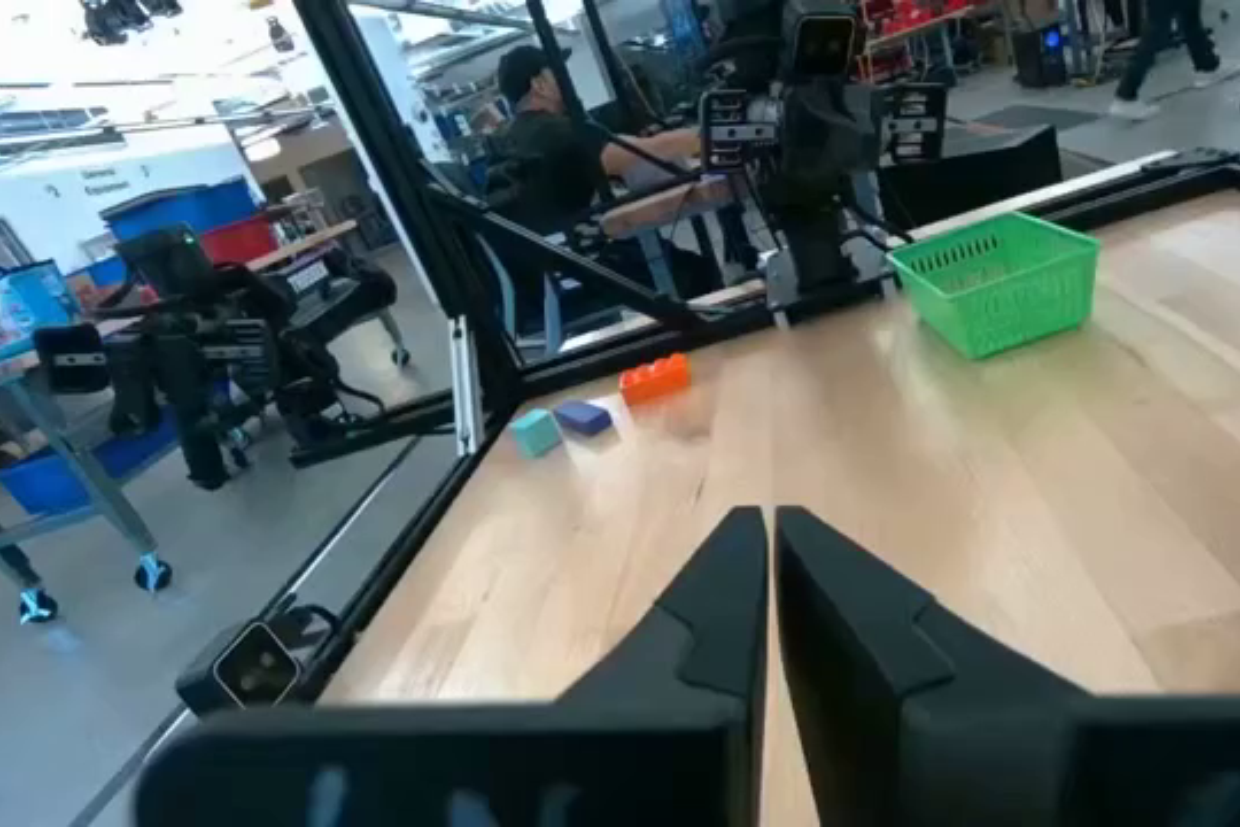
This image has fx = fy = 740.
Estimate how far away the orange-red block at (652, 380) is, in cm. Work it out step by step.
Real size ~ 6.4 cm
Endpoints: (621, 391), (688, 368)
Size in pixels = sqrt((688 - 621)**2 + (391 - 368)**2) = 71 px
Depth = focal length * real size / size in pixels = 740 * 6.4 / 71 = 66.7 cm
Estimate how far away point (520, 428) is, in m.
0.632
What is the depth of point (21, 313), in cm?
256.3
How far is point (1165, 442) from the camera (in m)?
0.368
